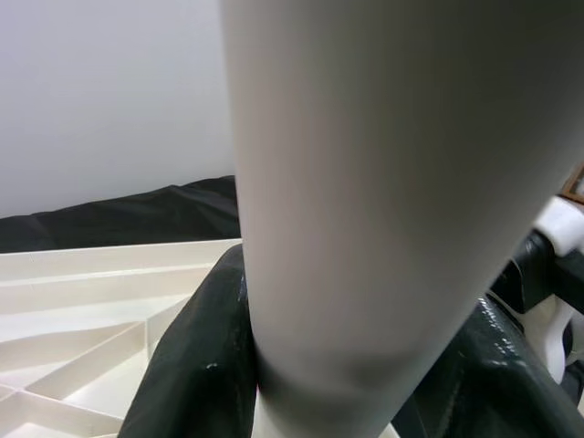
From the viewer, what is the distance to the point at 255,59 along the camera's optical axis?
0.162 feet

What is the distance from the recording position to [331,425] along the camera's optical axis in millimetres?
65

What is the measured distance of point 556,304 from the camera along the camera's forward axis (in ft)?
0.465

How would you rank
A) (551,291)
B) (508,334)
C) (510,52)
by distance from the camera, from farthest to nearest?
1. (551,291)
2. (508,334)
3. (510,52)

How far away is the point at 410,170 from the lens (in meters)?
0.049

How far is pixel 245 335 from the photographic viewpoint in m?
0.062

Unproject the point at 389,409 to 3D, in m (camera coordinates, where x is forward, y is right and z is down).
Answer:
(0.067, 0.017, 0.035)

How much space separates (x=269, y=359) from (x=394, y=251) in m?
0.028

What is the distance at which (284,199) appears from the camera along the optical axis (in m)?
0.057

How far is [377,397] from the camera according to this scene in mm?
63

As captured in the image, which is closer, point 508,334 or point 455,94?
point 455,94

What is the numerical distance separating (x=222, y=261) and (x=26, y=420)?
0.291 meters

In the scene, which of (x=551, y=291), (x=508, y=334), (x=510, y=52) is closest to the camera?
(x=510, y=52)

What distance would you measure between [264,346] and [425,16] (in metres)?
0.053

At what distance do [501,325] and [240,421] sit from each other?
0.156 ft

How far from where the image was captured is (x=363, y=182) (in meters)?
0.051

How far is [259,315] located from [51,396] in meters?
0.306

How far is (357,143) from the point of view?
1.92 inches

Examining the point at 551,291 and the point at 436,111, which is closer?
the point at 436,111

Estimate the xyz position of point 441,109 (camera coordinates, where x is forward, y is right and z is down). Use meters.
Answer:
(0.045, 0.018, -0.013)

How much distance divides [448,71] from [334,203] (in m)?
0.022

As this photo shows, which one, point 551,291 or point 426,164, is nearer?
point 426,164

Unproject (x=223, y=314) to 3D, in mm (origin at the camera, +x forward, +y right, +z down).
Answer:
(62, -12, 16)
